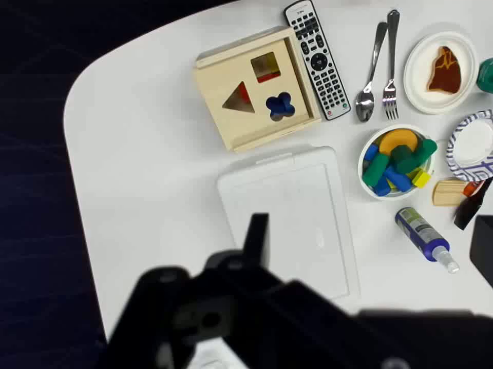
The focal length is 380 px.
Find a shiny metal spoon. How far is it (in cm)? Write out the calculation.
Location: (365, 96)
Endpoints: (361, 121), (378, 24)
Span in pixels = √((378 - 361)² + (121 - 24)²) = 98 px
True span ≈ 17.1 cm
Distance = focal length · true span / span in pixels = 380 · 17.1 / 98 = 66.3 cm
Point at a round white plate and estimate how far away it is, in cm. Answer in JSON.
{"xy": [433, 101], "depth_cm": 73.0}
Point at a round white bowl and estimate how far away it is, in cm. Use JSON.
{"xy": [392, 196], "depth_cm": 73.9}
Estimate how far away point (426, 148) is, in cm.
68.4
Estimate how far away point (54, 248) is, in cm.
148.0
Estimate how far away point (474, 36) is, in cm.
69.8
